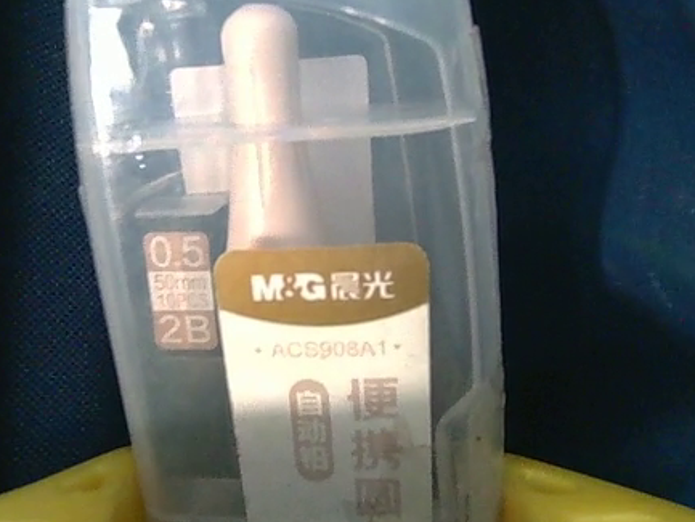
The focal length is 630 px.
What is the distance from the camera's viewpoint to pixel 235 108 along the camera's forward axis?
6.6 cm

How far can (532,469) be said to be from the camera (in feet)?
0.279

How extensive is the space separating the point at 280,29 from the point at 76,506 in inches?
2.31

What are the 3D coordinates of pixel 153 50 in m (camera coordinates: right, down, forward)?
(-0.021, -0.022, 0.065)

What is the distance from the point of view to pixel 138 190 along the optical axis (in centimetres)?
6.8

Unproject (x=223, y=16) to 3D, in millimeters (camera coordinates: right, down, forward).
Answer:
(-13, -25, 64)

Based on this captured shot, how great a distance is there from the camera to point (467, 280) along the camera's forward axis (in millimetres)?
71

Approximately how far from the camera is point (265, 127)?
6.6 cm

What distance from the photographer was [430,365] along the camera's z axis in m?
0.070

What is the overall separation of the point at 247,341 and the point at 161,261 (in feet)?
0.043

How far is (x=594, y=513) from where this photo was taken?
0.074 metres

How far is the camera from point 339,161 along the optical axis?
2.62 inches

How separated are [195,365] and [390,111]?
0.117ft

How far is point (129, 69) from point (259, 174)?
0.018 metres

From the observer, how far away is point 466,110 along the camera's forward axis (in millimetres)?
68

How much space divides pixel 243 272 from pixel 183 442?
0.022m

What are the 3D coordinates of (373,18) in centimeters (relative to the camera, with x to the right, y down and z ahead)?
(0.3, -2.5, 6.5)
